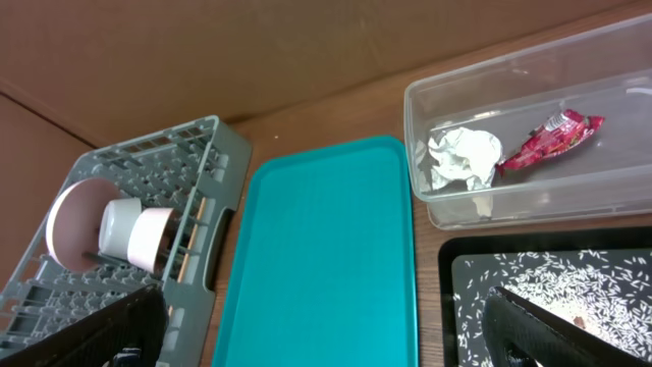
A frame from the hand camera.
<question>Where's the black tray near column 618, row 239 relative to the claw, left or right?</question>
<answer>Pretty sure it's right.</answer>
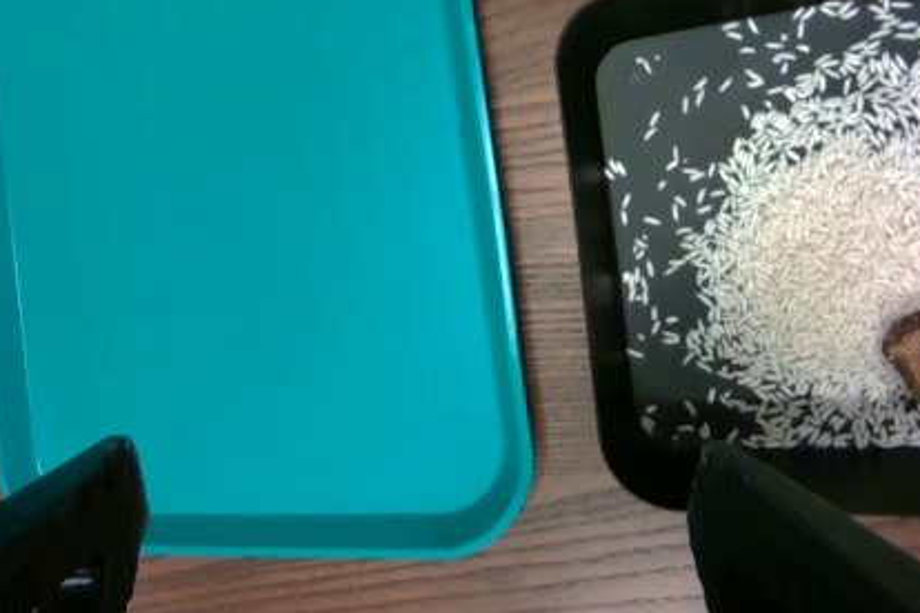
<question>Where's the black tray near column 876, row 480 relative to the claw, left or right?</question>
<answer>Pretty sure it's right.</answer>
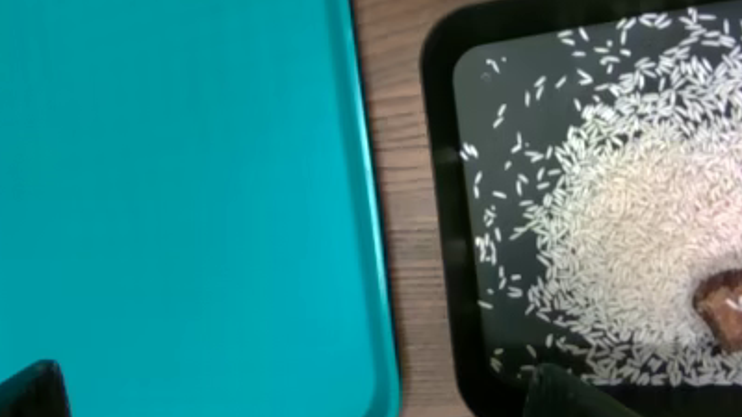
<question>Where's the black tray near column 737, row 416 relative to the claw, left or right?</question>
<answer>Pretty sure it's right.</answer>
